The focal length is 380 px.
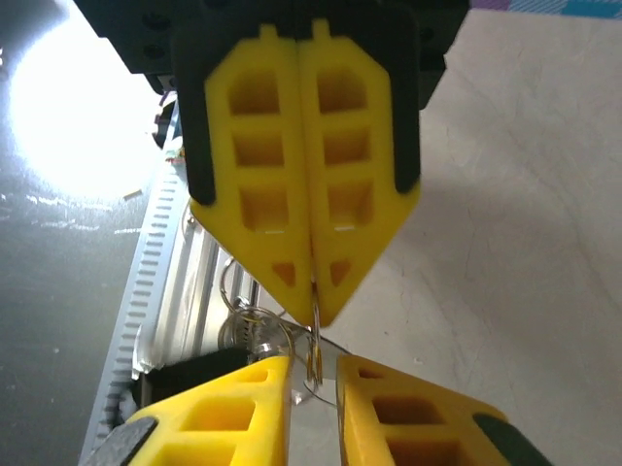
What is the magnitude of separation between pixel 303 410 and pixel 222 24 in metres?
0.345

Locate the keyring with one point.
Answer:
(313, 340)

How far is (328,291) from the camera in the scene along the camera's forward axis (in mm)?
83

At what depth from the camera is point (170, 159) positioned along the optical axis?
1.472 feet

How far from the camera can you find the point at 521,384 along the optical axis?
0.368 m

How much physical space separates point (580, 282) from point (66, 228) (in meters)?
0.561

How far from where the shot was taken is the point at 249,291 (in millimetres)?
395

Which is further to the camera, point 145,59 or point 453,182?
point 453,182

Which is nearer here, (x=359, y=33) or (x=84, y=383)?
(x=359, y=33)

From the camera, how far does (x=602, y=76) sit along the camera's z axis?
0.526m

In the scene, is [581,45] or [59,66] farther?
[581,45]

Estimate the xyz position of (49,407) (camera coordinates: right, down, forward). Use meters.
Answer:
(-0.236, 0.159, 0.347)

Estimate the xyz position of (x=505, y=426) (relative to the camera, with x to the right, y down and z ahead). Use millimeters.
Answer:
(32, 31, 60)

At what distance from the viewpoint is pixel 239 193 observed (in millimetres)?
79

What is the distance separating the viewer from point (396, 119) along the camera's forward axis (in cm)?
7.9

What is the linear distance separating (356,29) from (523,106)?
52.2cm

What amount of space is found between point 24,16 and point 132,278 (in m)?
0.425

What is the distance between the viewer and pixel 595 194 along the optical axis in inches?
17.83
